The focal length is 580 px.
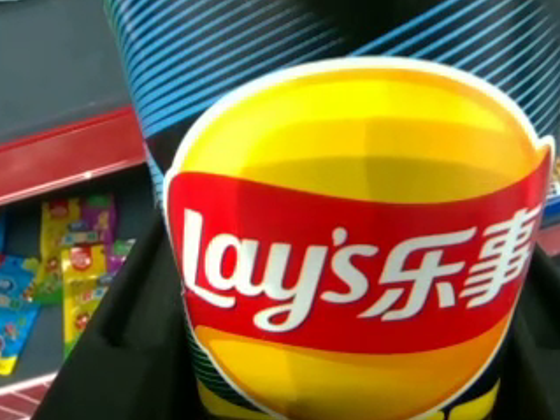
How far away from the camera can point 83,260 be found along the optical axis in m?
0.769

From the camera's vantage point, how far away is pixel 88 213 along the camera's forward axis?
0.814 metres

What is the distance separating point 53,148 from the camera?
374 mm

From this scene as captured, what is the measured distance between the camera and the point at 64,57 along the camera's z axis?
15.71 inches

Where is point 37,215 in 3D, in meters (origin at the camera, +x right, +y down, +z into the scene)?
(-0.351, 0.007, 0.829)

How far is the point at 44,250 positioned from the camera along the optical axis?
791 millimetres

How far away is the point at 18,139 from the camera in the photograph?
367mm

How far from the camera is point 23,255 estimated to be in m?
0.796

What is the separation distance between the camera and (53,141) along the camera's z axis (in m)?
0.370

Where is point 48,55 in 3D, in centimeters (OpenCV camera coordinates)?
(-16.5, -11.1, 40.4)

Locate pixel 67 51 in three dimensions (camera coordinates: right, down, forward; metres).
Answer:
(-0.150, -0.112, 0.401)

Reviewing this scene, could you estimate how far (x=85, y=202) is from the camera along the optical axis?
82.2 centimetres
